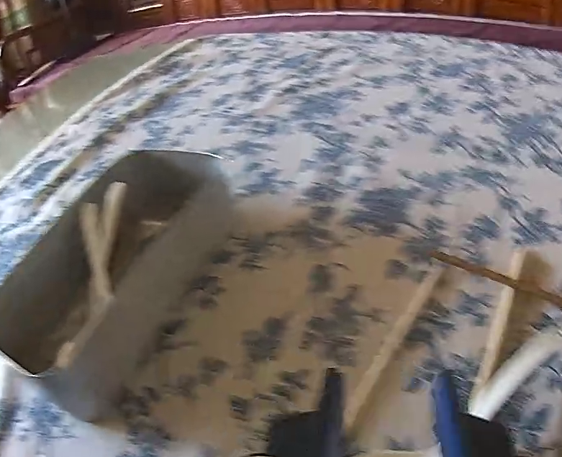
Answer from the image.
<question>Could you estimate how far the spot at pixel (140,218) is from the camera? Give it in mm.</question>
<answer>398 millimetres.</answer>
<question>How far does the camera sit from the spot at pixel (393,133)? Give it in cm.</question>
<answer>42.5 centimetres.</answer>
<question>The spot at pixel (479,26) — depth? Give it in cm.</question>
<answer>103.1 centimetres.</answer>
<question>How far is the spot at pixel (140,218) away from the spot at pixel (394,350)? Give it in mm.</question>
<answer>263 millimetres.</answer>
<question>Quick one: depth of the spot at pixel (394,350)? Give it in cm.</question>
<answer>24.3 centimetres.</answer>
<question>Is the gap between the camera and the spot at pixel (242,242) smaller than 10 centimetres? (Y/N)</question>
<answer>N.</answer>
